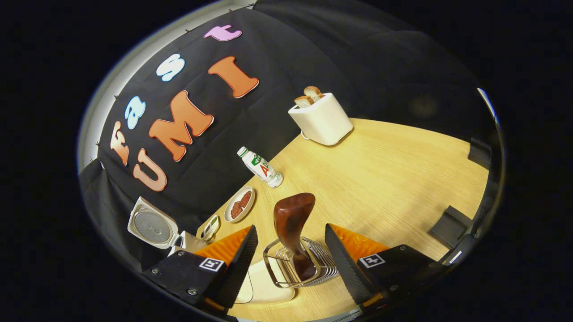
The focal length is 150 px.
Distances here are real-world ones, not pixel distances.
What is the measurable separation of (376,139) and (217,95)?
2.481 feet

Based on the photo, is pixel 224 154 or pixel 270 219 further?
pixel 224 154

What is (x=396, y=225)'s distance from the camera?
0.501 feet

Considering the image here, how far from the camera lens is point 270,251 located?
28.6 centimetres

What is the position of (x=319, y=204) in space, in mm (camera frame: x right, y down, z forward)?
(73, 106, 308)

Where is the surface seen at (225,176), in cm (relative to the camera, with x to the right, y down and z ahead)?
(-37.5, 9.0, 80.1)

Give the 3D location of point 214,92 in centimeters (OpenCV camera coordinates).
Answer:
(-39.3, -43.3, 59.9)

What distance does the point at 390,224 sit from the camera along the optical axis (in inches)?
6.36

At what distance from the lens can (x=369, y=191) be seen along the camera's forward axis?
23.9 cm

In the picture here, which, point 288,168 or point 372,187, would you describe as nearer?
point 372,187

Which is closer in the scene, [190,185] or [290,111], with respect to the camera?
[290,111]

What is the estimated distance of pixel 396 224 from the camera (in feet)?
0.505

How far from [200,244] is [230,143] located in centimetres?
60.1

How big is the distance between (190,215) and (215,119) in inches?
32.61

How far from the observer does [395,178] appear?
0.211m

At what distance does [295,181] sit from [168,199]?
97.2 centimetres

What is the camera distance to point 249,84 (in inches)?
25.09

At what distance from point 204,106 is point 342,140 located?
2.295 ft

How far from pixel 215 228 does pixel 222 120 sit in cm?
63.4

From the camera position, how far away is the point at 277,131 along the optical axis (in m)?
0.784

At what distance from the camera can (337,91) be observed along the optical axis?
766mm

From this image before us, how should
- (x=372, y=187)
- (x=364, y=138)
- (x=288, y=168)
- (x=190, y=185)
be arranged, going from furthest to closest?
(x=190, y=185)
(x=288, y=168)
(x=364, y=138)
(x=372, y=187)

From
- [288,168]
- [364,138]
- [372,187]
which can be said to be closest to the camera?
[372,187]
